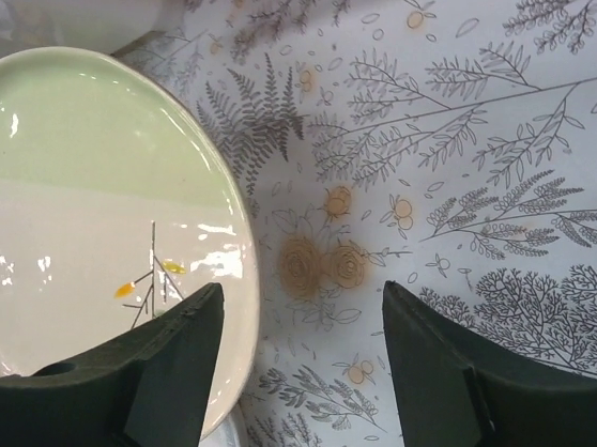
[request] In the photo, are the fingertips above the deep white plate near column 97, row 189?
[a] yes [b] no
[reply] b
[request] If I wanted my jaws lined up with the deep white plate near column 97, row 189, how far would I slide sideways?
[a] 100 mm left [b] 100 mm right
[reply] a
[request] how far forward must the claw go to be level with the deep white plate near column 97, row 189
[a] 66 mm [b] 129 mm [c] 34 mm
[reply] a
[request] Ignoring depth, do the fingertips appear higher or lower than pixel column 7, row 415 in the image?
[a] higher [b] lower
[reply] a
